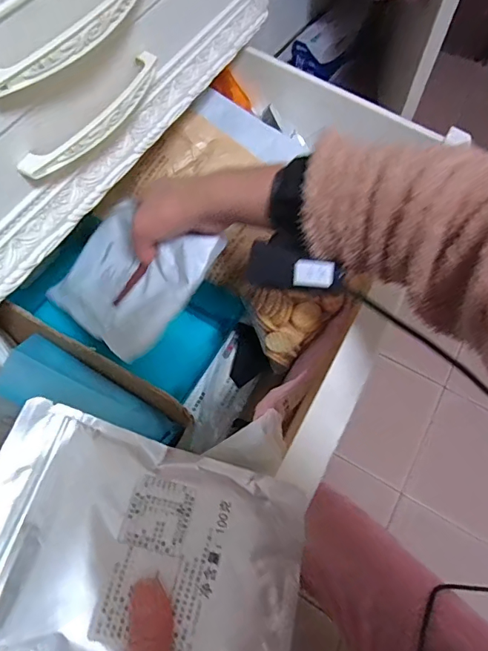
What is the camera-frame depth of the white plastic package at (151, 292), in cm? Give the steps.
Edge pixels: (219, 234), (122, 361)
True span across the view: about 15.0 cm
Span in the image = sqrt((219 - 122)^2 + (361 - 234)^2) = 160 px
Focal length: about 450 px
Depth = focal length * true span / span in the image = 450 * 15.0 / 160 = 42.2 cm
